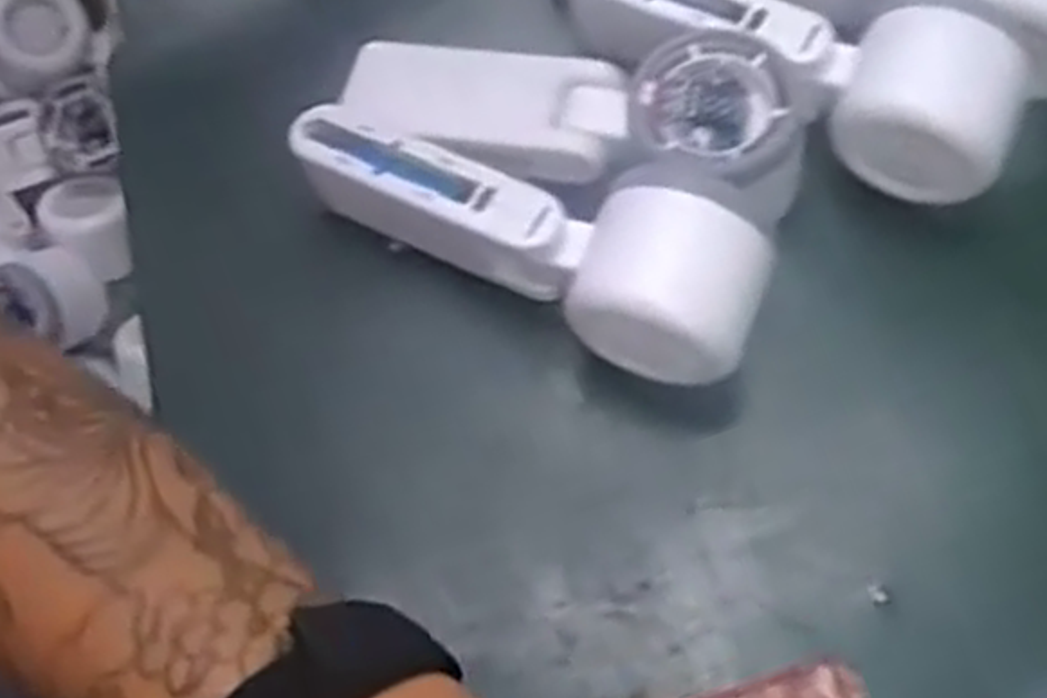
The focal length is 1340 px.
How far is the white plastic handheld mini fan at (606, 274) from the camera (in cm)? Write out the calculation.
Endpoints: (289, 146), (775, 265)
Physical span ≈ 16.8 cm
Span in the image = √((775 - 289)² + (265 - 146)²) = 500 px
Distance = focal length · physical span / span in the image = 1340 · 16.8 / 500 = 45.0 cm
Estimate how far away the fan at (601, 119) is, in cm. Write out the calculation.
Endpoints: (349, 72), (803, 140)
Physical span ≈ 16.1 cm
Span in the image = √((803 - 349)² + (140 - 72)²) = 459 px
Distance = focal length · physical span / span in the image = 1340 · 16.1 / 459 = 47.0 cm
